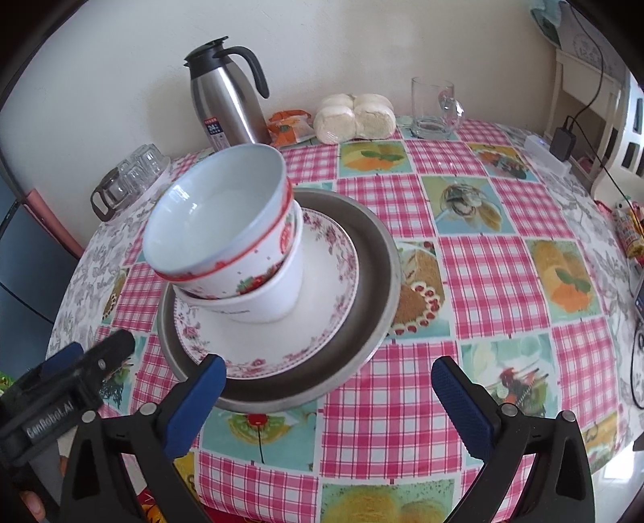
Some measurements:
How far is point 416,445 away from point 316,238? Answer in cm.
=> 21.5 cm
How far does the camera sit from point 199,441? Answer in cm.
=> 18.9 cm
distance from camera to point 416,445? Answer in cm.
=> 16.5 cm
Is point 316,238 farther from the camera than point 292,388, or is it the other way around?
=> point 316,238
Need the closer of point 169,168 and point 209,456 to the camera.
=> point 209,456
